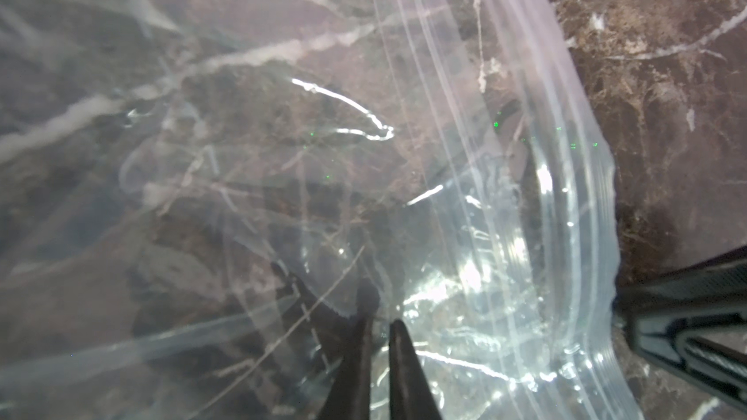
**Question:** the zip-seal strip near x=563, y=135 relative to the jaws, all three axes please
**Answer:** For the tool tip to get to the zip-seal strip near x=563, y=135, move it 0.069 metres to the right, 0.047 metres up and 0.044 metres forward.

